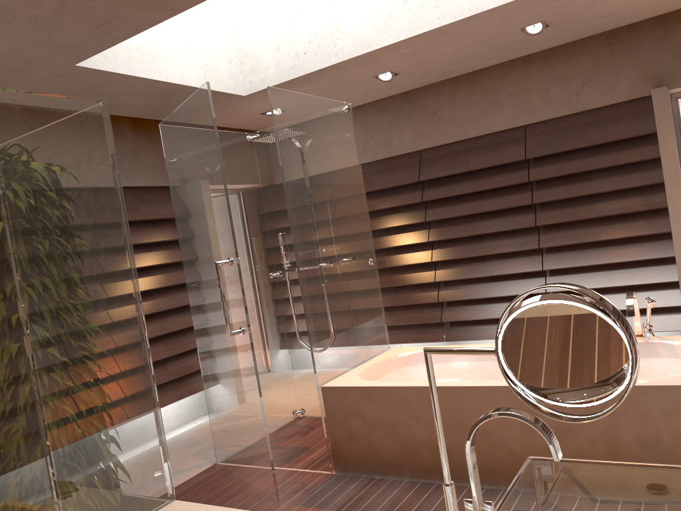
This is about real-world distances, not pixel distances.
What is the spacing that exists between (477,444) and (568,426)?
0.45m

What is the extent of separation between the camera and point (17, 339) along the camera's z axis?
4.85 ft

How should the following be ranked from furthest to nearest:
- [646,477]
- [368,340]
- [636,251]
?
[636,251]
[368,340]
[646,477]

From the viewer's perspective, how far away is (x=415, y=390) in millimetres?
3002

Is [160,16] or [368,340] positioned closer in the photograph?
[160,16]

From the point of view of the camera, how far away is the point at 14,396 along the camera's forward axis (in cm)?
152

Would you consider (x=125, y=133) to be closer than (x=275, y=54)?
No

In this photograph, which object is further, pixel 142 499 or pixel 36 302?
pixel 142 499

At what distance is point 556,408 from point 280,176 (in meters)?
2.59

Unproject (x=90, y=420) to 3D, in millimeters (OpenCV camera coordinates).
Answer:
(-664, 438, 1563)

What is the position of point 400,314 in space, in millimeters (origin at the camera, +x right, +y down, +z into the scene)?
(582, 575, 5766)

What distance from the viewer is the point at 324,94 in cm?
489

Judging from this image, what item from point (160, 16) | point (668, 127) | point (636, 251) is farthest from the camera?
point (636, 251)

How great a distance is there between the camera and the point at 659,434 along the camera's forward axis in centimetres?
243

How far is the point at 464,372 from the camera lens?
3.44 meters

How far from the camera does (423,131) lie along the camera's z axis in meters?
5.46

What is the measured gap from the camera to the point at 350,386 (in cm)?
321

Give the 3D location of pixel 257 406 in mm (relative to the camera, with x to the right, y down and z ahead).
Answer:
(-439, 795, 3100)

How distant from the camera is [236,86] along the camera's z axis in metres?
4.46

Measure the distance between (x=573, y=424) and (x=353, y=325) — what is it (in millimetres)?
1486

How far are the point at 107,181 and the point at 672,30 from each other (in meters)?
4.35

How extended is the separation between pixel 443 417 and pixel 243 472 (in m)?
1.27

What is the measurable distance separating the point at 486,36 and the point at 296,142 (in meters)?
1.62
